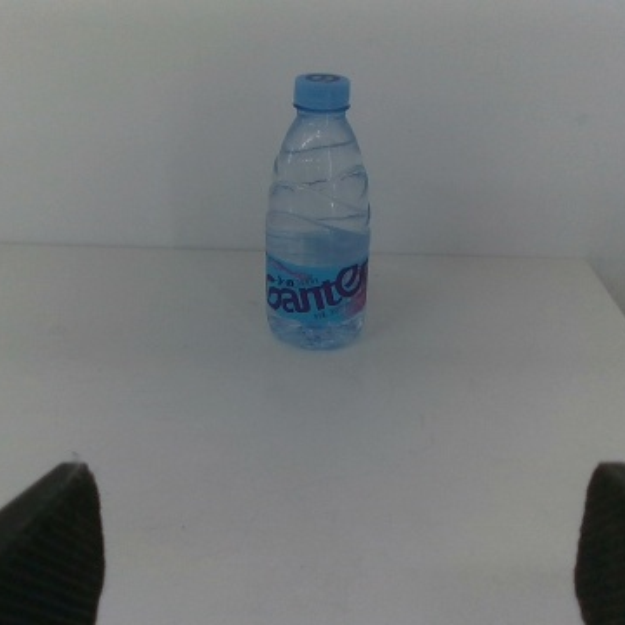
<question>So if I just push forward from here, do I pass within 2 cm of the bottle? (Y/N)</question>
<answer>N</answer>
<question>How far off is the bottle from whoever took this picture? Use cm.</question>
<answer>47.5 cm</answer>
